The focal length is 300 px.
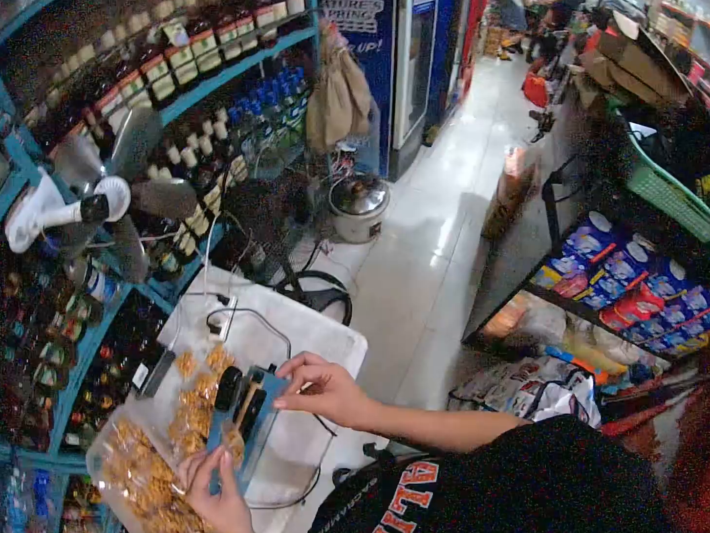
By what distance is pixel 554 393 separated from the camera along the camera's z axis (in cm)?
58.8

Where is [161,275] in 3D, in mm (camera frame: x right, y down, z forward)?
(-605, 26, 798)

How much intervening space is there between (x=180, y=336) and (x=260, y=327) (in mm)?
207

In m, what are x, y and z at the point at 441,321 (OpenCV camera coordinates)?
(0.418, 0.265, 1.400)

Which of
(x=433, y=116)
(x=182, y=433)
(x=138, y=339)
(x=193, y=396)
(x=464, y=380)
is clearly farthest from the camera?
(x=433, y=116)

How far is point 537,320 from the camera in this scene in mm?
946

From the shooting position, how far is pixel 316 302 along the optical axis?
4.497 feet

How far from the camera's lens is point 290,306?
679 mm

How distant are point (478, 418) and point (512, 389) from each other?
21.98 inches

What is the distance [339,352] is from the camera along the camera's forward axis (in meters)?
0.585

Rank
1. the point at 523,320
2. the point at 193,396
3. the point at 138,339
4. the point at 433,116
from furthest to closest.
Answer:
the point at 433,116, the point at 523,320, the point at 138,339, the point at 193,396

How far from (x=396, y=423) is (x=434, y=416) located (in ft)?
0.141

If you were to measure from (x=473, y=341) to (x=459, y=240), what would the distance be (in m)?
0.617

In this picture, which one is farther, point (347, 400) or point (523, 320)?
point (523, 320)

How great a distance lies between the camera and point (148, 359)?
69.8cm

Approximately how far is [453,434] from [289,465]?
0.365 metres

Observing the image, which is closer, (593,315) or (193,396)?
(193,396)

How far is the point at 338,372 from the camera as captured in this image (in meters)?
0.310

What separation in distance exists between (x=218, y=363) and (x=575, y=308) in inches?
40.50

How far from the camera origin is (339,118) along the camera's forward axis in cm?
119.2

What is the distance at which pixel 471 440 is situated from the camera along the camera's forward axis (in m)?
0.274

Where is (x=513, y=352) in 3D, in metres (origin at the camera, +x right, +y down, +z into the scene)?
(0.602, 0.325, 1.000)

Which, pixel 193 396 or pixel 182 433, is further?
pixel 193 396
